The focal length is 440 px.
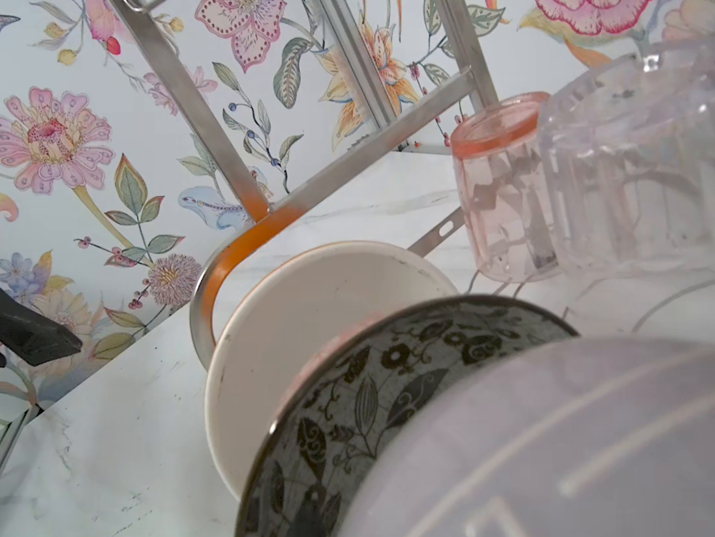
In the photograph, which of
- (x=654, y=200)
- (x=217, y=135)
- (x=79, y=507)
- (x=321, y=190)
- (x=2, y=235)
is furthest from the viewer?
(x=2, y=235)

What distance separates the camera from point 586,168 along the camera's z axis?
0.170 metres

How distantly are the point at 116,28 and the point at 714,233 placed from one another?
73.3cm

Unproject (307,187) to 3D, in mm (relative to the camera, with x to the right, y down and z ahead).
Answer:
(-29, -43, 250)

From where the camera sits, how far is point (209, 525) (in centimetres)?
30.3

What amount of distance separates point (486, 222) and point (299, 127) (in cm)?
57.7

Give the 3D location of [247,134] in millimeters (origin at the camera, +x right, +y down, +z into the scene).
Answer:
(-184, -208, 730)

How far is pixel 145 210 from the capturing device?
697mm

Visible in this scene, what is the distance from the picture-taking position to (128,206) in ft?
2.250

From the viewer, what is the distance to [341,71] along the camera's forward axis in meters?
0.763

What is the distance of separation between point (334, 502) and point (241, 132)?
0.684 meters

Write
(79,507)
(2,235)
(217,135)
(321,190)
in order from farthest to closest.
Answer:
(2,235) → (79,507) → (321,190) → (217,135)

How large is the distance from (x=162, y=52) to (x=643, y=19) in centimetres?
37.2

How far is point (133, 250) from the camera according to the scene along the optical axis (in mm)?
702

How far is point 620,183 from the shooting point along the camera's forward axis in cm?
16.1

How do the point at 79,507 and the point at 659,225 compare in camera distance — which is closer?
the point at 659,225

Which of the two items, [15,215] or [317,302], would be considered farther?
[15,215]

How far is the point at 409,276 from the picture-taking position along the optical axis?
18.1cm

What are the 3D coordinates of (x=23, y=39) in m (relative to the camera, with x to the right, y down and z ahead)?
(-0.453, -0.289, 0.586)

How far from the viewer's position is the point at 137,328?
732 mm

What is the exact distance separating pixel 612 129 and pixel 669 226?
3.8cm

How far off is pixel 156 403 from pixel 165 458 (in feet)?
0.345

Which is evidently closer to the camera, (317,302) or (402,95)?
(317,302)
